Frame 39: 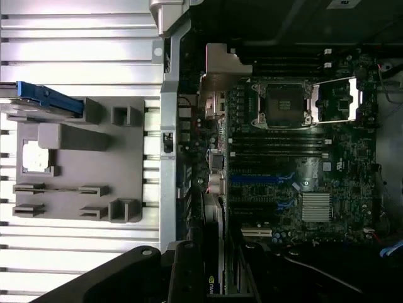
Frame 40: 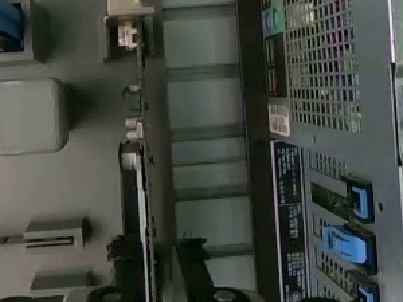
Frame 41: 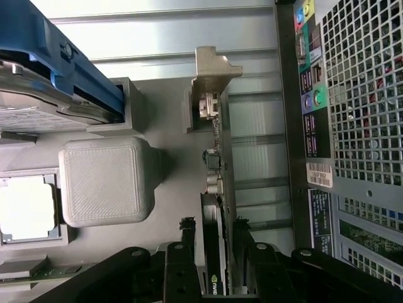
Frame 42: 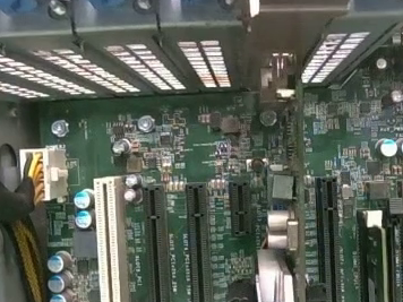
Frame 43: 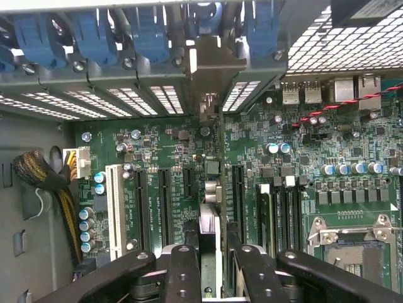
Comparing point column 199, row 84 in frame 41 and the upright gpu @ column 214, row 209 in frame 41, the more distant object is the upright gpu @ column 214, row 209 in frame 41.
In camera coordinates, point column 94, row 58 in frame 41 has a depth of 225 millimeters.
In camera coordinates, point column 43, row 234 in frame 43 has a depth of 174 millimeters.
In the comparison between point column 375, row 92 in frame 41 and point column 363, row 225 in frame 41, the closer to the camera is point column 375, row 92 in frame 41.
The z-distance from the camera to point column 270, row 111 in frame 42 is 212 millimeters.
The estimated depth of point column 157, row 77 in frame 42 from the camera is 174 millimeters.
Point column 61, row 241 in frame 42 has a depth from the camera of 224 millimeters.
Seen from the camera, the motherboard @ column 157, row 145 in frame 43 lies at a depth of 211 millimeters.
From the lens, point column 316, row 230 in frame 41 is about 216 millimeters away.
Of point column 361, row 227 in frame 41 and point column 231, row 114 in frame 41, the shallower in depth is point column 361, row 227 in frame 41.
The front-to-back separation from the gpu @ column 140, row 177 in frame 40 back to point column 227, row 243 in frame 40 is 97 millimeters.
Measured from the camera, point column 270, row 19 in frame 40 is 317 millimeters away.
